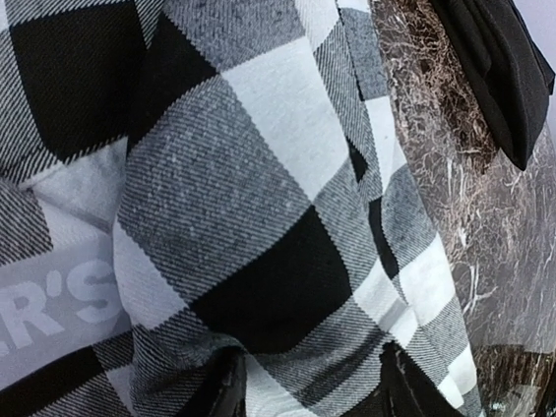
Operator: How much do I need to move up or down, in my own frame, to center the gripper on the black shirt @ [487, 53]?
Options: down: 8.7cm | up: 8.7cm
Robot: up: 8.7cm
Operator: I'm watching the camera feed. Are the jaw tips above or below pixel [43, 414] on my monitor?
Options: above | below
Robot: above
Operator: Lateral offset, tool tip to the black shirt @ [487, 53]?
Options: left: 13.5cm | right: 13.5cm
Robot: right: 13.5cm
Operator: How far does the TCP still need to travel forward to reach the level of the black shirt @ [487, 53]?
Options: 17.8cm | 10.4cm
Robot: 17.8cm
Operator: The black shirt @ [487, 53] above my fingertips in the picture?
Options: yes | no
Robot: yes
